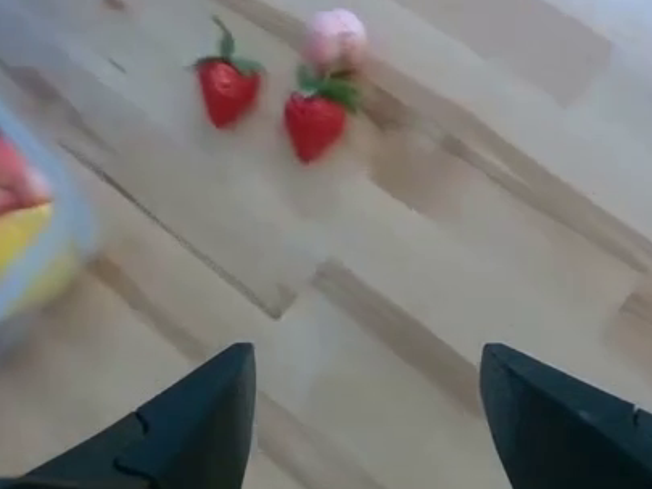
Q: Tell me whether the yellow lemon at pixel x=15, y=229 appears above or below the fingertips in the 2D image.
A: Above.
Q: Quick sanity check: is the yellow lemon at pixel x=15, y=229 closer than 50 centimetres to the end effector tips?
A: Yes.
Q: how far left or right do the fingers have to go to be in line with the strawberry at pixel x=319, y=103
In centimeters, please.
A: left: 1.7
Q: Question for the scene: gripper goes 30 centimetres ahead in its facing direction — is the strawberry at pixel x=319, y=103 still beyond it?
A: No.
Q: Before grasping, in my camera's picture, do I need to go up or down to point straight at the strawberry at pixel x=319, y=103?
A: up
